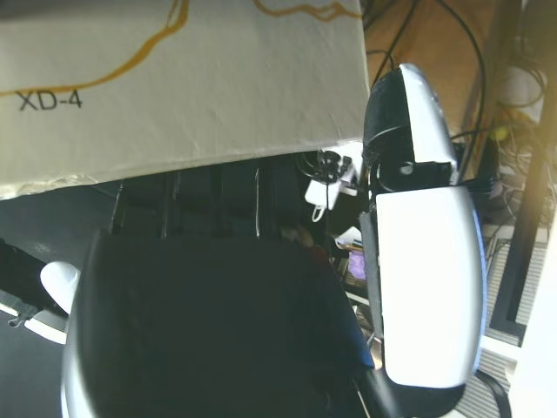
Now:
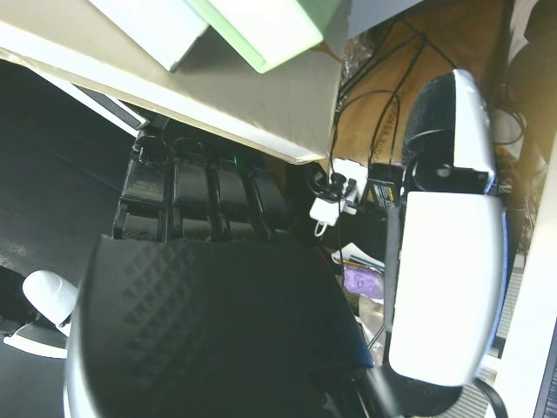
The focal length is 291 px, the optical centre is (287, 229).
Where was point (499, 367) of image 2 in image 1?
[520, 357]
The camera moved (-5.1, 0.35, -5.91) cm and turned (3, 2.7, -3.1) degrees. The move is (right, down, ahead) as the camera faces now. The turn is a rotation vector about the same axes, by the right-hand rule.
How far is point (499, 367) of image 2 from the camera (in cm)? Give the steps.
Same point in image 1: (520, 357)
Lens distortion: too large to triangulate
Depth: about 58.1 cm
